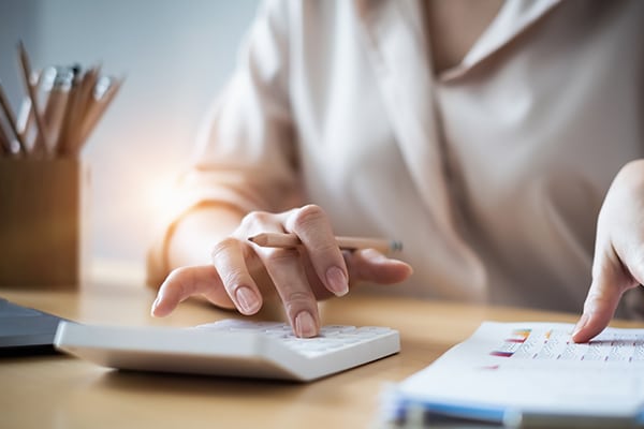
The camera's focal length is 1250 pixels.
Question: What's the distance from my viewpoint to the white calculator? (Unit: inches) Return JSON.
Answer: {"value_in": 26.6}

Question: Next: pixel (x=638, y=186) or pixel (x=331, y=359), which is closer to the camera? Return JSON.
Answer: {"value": "pixel (x=331, y=359)"}

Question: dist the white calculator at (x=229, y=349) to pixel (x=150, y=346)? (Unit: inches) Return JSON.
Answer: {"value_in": 1.8}

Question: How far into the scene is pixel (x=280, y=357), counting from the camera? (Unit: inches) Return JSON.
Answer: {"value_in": 27.0}

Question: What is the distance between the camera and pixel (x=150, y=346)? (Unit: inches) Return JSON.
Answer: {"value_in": 27.1}

